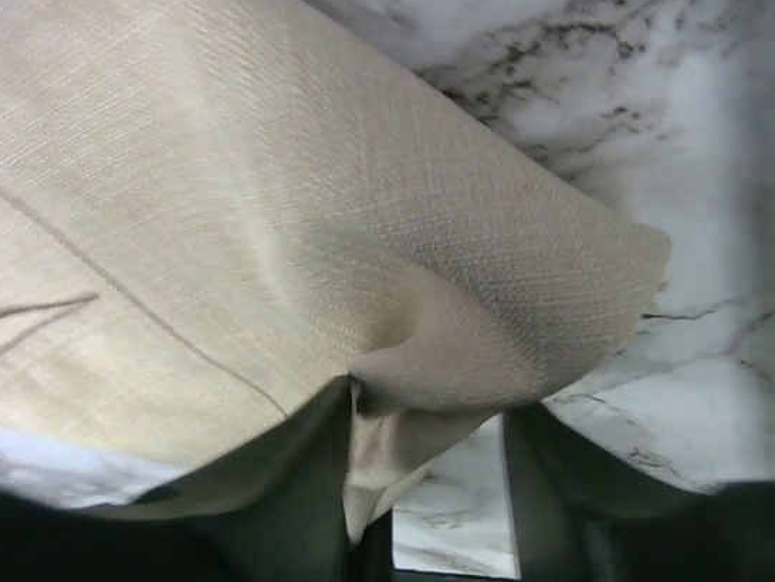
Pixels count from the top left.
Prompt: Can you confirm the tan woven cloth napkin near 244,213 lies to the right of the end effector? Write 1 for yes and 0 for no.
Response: 0

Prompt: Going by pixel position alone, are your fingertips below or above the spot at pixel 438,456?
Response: above

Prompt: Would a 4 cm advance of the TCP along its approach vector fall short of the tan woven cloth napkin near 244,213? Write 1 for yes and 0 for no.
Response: 0

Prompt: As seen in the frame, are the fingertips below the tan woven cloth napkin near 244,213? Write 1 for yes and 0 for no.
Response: 1

